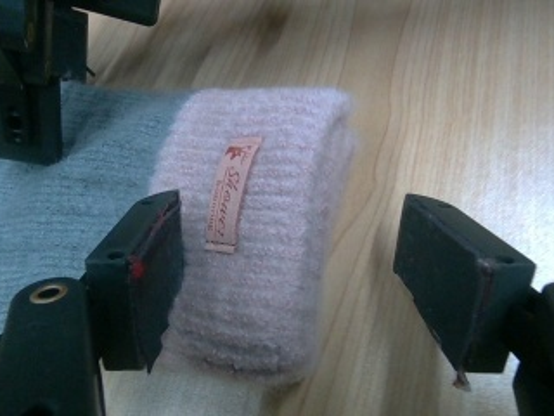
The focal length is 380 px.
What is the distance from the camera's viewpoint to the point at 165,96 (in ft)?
0.531

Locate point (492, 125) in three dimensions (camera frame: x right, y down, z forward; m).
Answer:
(0.071, -0.027, 0.127)

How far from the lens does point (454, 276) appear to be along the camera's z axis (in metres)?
0.074

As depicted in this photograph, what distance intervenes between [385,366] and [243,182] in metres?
0.061

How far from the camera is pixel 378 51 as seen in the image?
0.153 metres

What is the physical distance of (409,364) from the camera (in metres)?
0.100

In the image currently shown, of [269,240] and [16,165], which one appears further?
[16,165]

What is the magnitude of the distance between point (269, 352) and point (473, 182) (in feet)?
0.268

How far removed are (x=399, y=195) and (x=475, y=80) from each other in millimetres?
53

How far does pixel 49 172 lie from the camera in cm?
14.3

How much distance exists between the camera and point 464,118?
0.427 ft

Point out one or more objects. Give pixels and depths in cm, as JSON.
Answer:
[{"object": "pale pink cuff", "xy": [262, 252], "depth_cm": 9.0}, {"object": "sewn label", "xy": [232, 196], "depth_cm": 9.6}]

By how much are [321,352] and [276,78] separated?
0.109 meters

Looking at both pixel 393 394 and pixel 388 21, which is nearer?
pixel 393 394

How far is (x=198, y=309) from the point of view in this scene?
0.298 feet

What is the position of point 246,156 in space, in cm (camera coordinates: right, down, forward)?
(-0.8, -1.4, 10.1)

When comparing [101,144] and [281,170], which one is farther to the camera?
[101,144]

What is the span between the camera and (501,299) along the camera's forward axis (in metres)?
0.067
